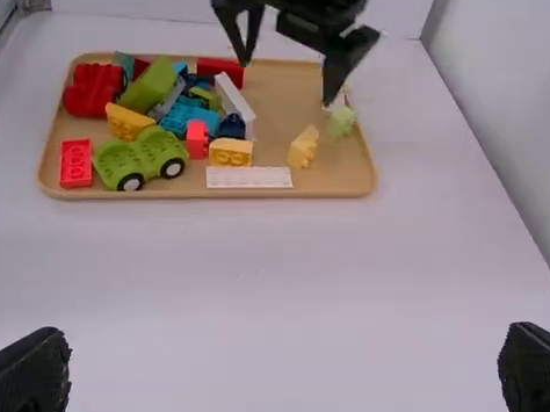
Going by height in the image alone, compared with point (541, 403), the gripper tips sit higher.
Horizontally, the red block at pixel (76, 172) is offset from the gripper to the left.
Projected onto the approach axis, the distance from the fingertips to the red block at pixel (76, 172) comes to 0.366 m.
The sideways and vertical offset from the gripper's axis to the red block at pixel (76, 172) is 0.223 m to the left and 0.126 m down.
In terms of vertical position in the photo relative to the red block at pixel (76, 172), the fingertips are further down.
